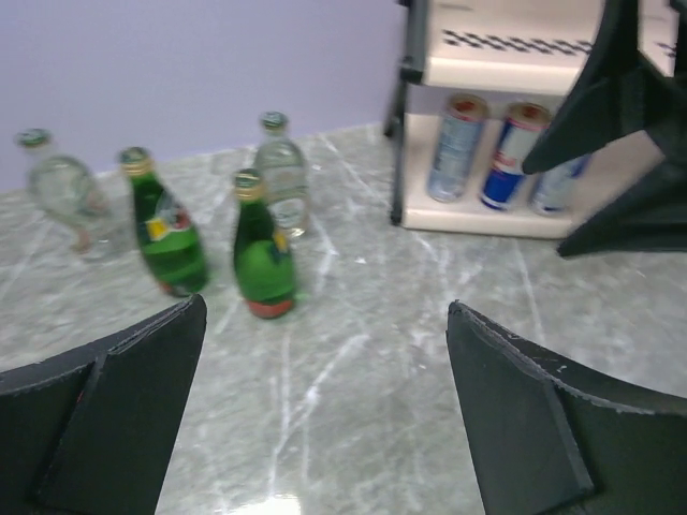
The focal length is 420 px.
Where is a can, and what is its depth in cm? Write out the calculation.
Location: (528, 118)
Edges: (495, 208), (533, 104)
Size in the image = √((533 − 495)² + (208 − 104)²) = 111 px
Actual size ≈ 13.5 cm
Distance from the camera = focal length × actual size ÷ size in the image = 420 × 13.5 ÷ 111 = 51.1 cm
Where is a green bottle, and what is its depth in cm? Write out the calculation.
Location: (167, 236)
Edges: (135, 229), (187, 212)
Size in the image = √((187 − 135)² + (229 − 212)²) = 55 px
Actual size ≈ 5.3 cm
Distance from the camera = focal length × actual size ÷ size in the image = 420 × 5.3 ÷ 55 = 40.5 cm
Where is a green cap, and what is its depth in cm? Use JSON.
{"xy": [32, 138], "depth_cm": 41.6}
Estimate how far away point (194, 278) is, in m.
0.485
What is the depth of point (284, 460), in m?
0.390
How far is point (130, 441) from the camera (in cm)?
9.8
